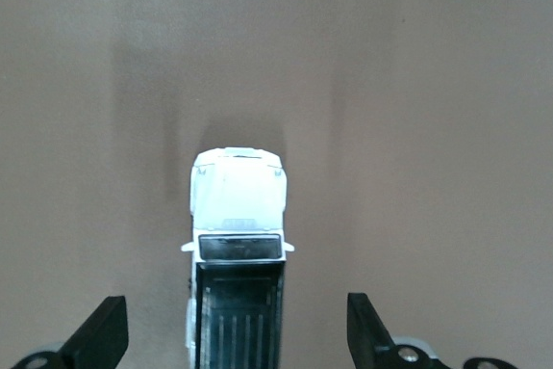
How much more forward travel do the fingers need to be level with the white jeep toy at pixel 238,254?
1.4 centimeters
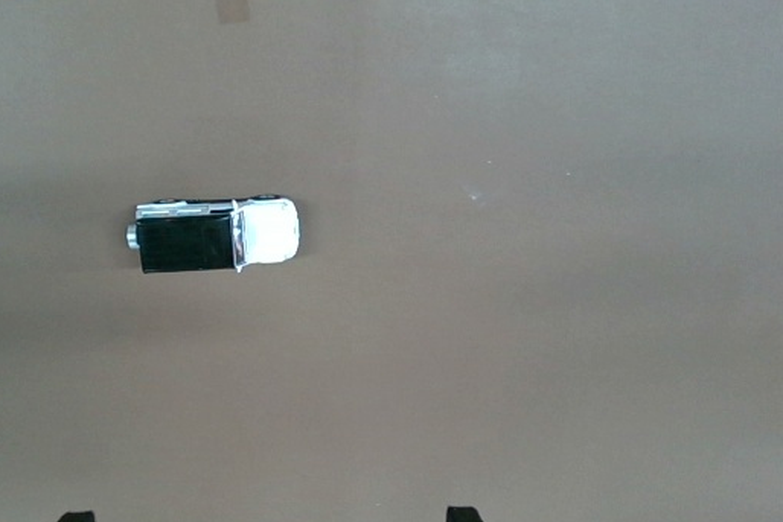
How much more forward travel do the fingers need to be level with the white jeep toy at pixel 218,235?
29.4 centimeters
